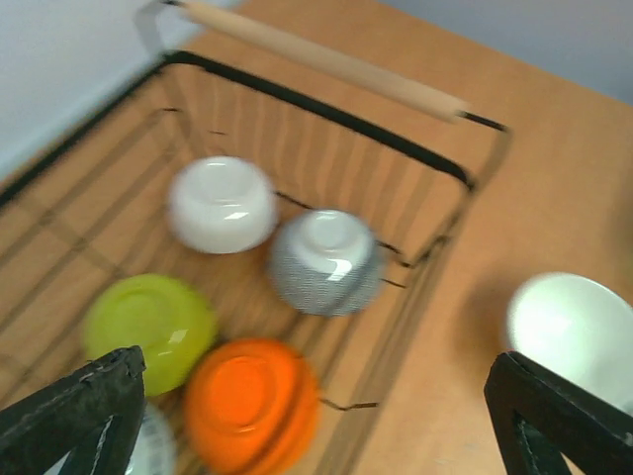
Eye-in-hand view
The straight-line distance between the gripper tips and the grey speckled bowl seen at (x=326, y=266) is 0.244 m.
In the gripper's frame, the wooden handle seen at (x=381, y=81) sits relative to its pointing line, up or down, at 0.049 m up.
The gripper-frame vertical offset from the gripper line to the glossy orange bowl seen at (x=251, y=400) comes out to 0.166 m down.
The white bowl seen at (x=223, y=210) lies roughly 0.292 m from the fingertips.
